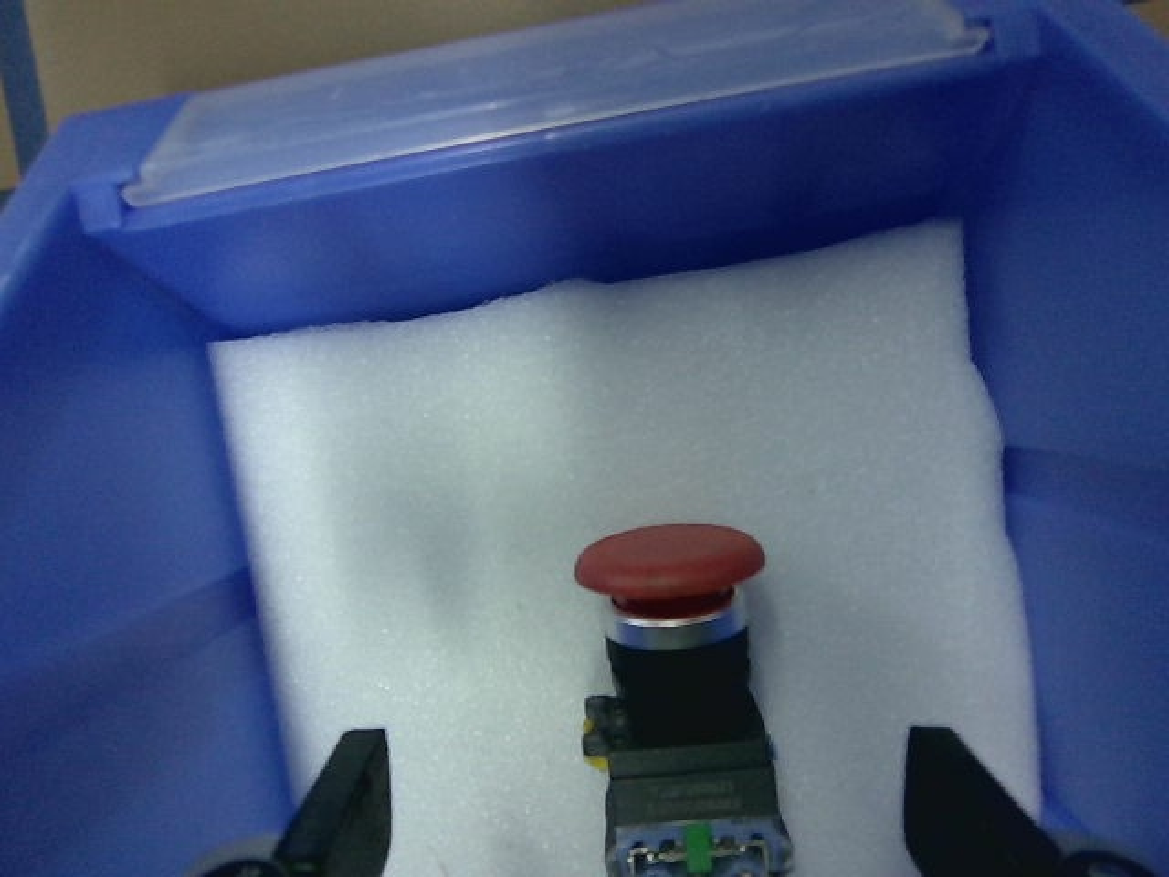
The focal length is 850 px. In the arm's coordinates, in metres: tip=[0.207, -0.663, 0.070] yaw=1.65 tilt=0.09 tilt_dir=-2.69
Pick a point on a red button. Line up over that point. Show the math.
Red button: at (671, 686)
Going straight down, the gripper lands at: (654, 734)
Offset right in the picture ~ 0.004 m
Offset up in the picture ~ 0.010 m
Picture right, in the arm's axes = (cos(yaw), sin(yaw)) = (cos(1.65), sin(1.65)) = (-0.079, 0.997)
Picture up, in the arm's axes = (-sin(yaw), cos(yaw)) = (-0.997, -0.079)
Move = offset right * picture right + offset up * picture up = 0.004 * (-0.079, 0.997) + 0.010 * (-0.997, -0.079) = (-0.010, 0.003) m
Target = tip + move = (0.207, -0.663) + (-0.010, 0.003) = (0.197, -0.660) m
Length of the move = sqrt((-0.010)**2 + 0.003**2) = 0.010 m
Lined up before moving (within 0.02 m)? 0.010 < 0.02, so yes
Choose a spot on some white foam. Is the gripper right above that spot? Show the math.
White foam: at (459, 475)
Going straight down, the gripper lands at: (654, 734)
Offset right in the picture ~ -0.042 m
Offset up in the picture ~ 0.049 m
Picture right, in the arm's axes = (cos(yaw), sin(yaw)) = (cos(1.65), sin(1.65)) = (-0.079, 0.997)
Picture up, in the arm's axes = (-sin(yaw), cos(yaw)) = (-0.997, -0.079)
Move = offset right * picture right + offset up * picture up = -0.042 * (-0.079, 0.997) + 0.049 * (-0.997, -0.079) = (-0.046, -0.046) m
Target = tip + move = (0.207, -0.663) + (-0.046, -0.046) = (0.161, -0.709) m
Length of the move = sqrt((-0.046)**2 + (-0.046)**2) = 0.065 m
Lined up (within 0.02 m)? 0.065 >= 0.02, so no
